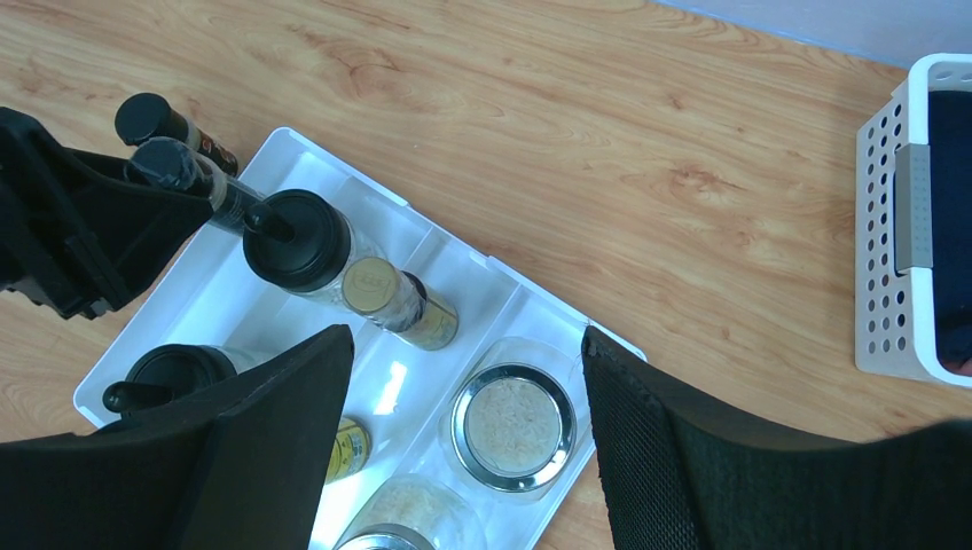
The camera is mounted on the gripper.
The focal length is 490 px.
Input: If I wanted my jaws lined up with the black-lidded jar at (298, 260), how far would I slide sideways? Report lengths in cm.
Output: left: 10.5
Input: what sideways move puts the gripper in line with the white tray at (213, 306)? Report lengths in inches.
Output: left: 8.8
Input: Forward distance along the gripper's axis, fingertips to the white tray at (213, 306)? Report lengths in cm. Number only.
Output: 16.5
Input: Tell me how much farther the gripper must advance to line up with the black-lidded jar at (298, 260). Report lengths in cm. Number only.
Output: 11.6
